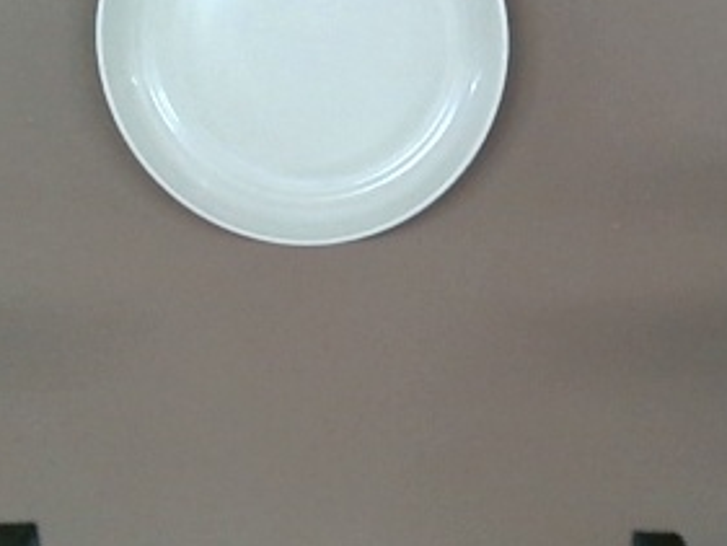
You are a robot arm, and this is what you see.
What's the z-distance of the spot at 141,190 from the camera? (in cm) That's 52.8 centimeters.
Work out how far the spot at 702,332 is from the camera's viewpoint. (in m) It's roughly 0.532 meters from the lens.
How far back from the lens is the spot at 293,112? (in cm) 50.7 centimeters from the camera.
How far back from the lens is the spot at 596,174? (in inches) The depth is 20.1 inches.
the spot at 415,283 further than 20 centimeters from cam Yes.
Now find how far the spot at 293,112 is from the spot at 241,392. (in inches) About 6.2 inches, straight-line.
